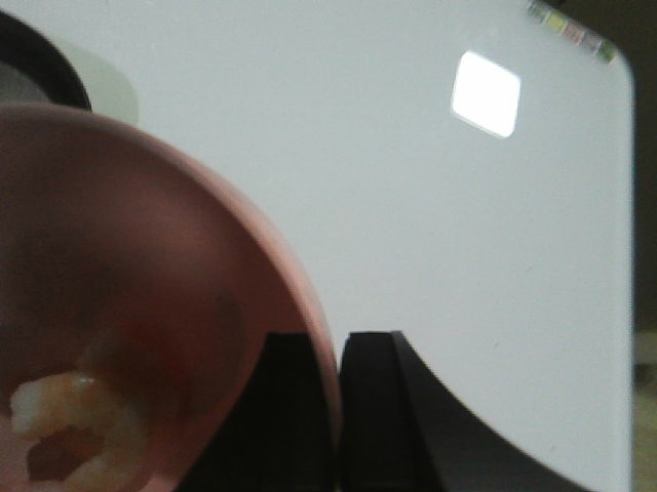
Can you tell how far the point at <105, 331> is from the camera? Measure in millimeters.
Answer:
The point at <105, 331> sits about 167 mm away.
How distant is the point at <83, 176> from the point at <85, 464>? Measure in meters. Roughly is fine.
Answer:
About 0.09 m.
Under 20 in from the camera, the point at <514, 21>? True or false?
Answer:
False.
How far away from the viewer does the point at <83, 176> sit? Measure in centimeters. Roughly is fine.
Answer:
Looks like 14 cm.
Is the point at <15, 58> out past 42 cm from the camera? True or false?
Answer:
False.
